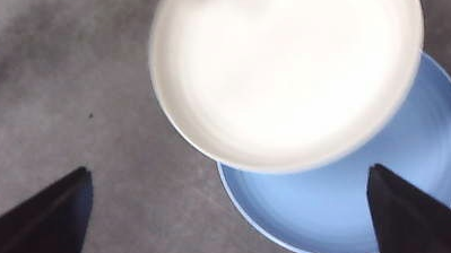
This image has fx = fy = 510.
Which way does the blue plate @ (x=312, y=211) need to move, left or right, to be horizontally centred in the photo? Answer: left
Seen in this image, does the gripper lie right or left of the white plate @ (x=286, y=51)? Answer: left
Relative to where the blue plate @ (x=312, y=211) is in the frame, is the white plate @ (x=286, y=51) up or down? Answer: up
